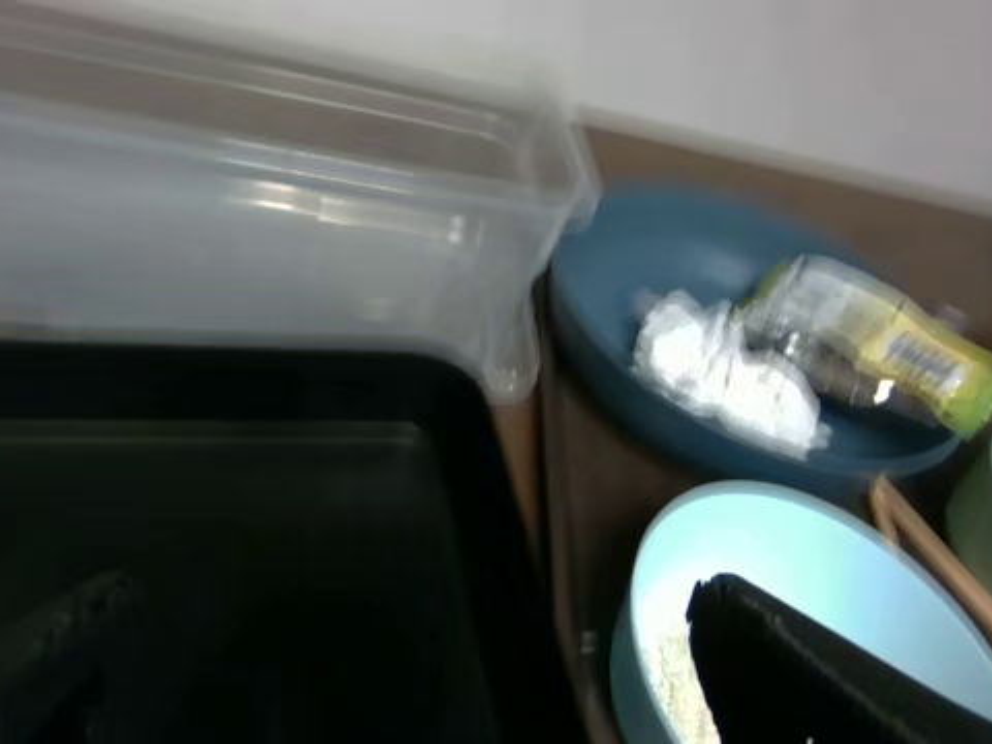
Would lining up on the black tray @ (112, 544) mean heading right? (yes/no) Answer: No.
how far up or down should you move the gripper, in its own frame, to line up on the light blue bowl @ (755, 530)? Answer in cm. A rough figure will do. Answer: Down 9 centimetres.
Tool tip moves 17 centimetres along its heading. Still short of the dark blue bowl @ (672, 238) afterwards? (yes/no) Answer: Yes.
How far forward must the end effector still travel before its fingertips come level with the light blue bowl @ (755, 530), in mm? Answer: 122 millimetres.
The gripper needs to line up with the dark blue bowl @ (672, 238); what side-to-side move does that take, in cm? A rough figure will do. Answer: Right 14 centimetres.
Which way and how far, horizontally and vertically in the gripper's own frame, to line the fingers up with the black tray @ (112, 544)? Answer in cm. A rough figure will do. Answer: Left 10 centimetres / down 8 centimetres.
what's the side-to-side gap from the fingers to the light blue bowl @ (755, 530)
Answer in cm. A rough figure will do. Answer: Right 12 centimetres.
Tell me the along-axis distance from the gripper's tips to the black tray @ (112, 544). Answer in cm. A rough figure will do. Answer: 10 centimetres.
